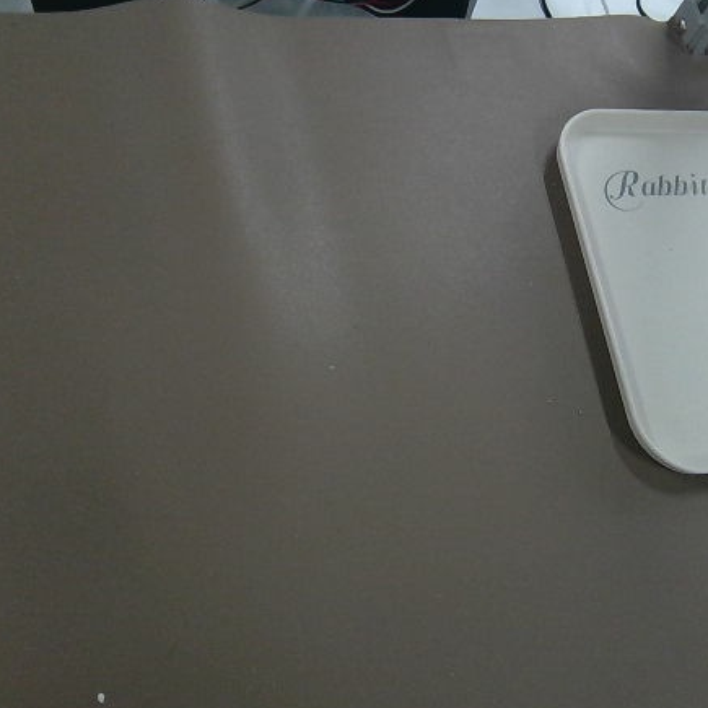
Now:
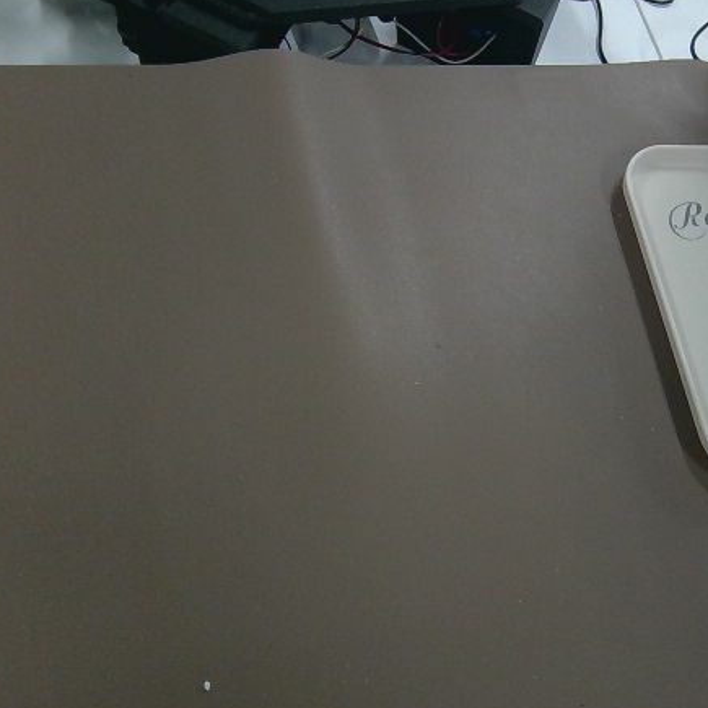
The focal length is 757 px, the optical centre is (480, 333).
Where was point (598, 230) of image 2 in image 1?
[529, 200]
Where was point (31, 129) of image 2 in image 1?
out of view
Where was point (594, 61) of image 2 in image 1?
[535, 13]
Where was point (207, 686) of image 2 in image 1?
[101, 698]
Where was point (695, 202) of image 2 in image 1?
[632, 171]
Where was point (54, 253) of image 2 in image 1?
out of view
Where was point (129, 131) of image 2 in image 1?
[10, 88]
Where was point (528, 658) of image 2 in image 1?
[445, 655]
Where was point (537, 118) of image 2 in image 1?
[468, 77]
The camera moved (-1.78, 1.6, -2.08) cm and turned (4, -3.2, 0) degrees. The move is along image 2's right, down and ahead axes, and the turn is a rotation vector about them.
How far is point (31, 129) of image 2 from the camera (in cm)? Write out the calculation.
Match in image 1: out of view, so can't triangulate
Depth ~ 38.8 cm
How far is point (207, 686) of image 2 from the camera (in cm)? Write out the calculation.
Match in image 1: (101, 698)
Lens distortion: small
With the camera's turn undone = (101, 698) rotated by (-4, 3.2, 0) degrees = (140, 755)
Parallax in y = 755 - 686 = 69 px
Pixels from centre = 755 - 333 = 422 px
Depth = (focal length * move down - pixels from centre * move ahead) / parallax = (757 * 1.6 - 422 * (-2.08)) / 69 = (1211.2 - (-877.76)) / 69 = 2088.96 / 69 = 30.3 cm
